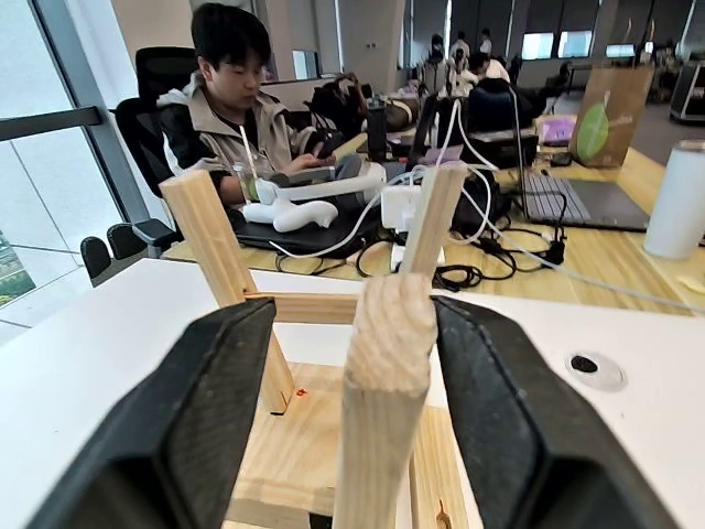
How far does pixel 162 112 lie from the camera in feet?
3.410

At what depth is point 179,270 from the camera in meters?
0.618

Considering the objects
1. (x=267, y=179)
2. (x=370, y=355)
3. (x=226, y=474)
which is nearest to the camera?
(x=226, y=474)

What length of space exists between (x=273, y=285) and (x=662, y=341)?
0.530 metres

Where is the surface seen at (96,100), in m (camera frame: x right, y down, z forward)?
(-1.101, -0.790, 1.438)

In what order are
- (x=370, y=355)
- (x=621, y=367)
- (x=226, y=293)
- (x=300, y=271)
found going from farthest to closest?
(x=300, y=271) > (x=621, y=367) > (x=226, y=293) > (x=370, y=355)

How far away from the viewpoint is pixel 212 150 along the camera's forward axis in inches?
41.40

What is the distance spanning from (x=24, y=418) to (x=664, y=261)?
3.033 feet

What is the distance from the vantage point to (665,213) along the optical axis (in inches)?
21.96

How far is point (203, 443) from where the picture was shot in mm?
62

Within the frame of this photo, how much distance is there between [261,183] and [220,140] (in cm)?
45.3

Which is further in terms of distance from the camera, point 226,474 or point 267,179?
point 267,179

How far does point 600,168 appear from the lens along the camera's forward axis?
1.054 m

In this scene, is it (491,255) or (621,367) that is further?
(491,255)

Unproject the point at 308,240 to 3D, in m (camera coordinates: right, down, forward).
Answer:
(-0.084, -0.085, 0.655)

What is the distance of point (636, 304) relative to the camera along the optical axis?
47.5 cm

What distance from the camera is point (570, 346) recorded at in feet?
1.320

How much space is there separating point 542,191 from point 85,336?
0.992 m

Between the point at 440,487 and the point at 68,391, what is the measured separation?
413 millimetres

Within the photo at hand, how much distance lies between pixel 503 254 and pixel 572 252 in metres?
0.121

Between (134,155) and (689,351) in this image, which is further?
(134,155)

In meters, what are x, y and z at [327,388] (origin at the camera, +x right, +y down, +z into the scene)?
(-0.024, 0.103, 0.331)

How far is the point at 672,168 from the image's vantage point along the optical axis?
0.537 m
